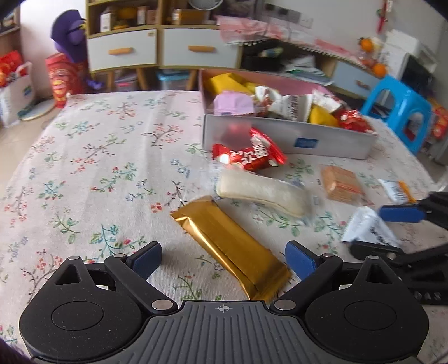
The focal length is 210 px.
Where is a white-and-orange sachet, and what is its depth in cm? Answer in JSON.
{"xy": [396, 190], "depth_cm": 22.1}
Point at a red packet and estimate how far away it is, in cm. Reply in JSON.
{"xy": [249, 154], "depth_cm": 19.8}
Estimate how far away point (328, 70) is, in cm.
93.5
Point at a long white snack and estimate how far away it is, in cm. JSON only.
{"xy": [260, 193], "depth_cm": 17.6}
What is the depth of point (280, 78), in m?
0.352
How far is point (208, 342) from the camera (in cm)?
4.4
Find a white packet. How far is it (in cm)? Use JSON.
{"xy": [364, 227], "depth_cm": 16.3}
